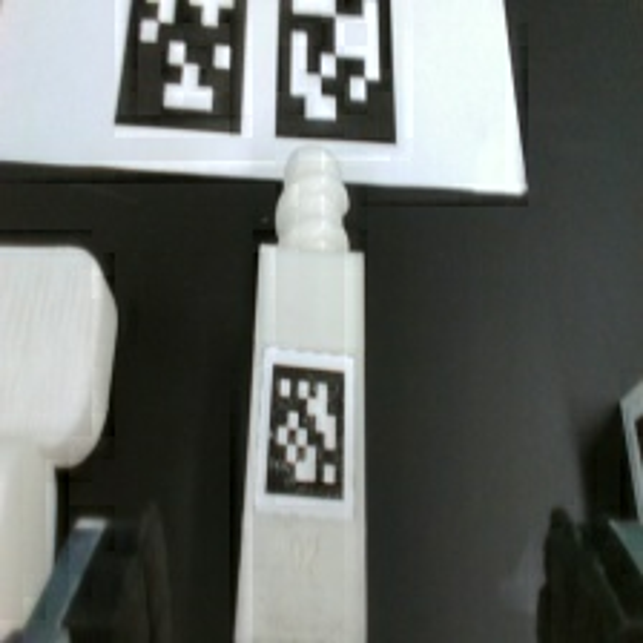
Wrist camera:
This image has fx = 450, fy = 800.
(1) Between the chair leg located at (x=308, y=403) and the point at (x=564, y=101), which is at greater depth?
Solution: point at (x=564, y=101)
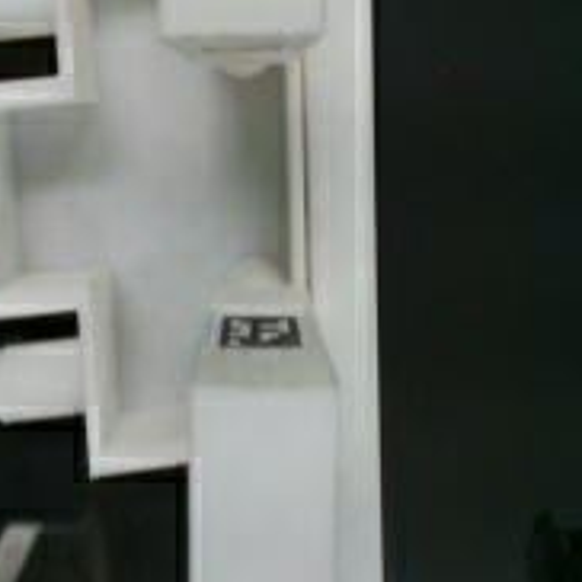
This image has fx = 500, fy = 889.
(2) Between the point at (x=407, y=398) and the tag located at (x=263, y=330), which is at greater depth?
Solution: point at (x=407, y=398)
